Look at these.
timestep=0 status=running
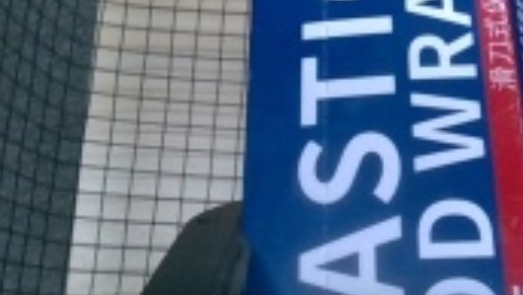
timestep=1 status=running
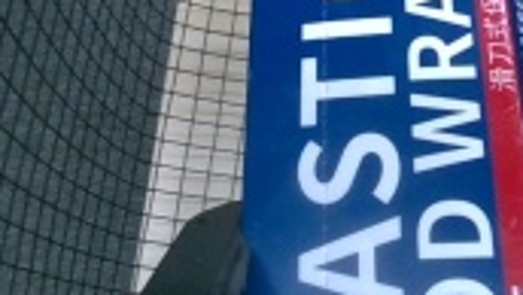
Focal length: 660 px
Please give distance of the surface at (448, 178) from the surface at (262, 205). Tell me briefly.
approx 2.6 centimetres
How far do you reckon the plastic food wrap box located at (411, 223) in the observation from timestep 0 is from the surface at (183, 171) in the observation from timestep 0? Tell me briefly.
Straight line: 29.0 centimetres.
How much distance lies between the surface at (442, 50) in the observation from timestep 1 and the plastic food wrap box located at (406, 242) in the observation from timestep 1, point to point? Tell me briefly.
Best guess: 3.0 centimetres.
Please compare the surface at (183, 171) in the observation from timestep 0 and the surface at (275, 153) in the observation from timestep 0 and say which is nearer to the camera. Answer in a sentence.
The surface at (275, 153) in the observation from timestep 0 is nearer the lens.
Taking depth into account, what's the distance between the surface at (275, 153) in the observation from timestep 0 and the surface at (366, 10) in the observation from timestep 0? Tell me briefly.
Roughly 2.7 centimetres in a straight line.
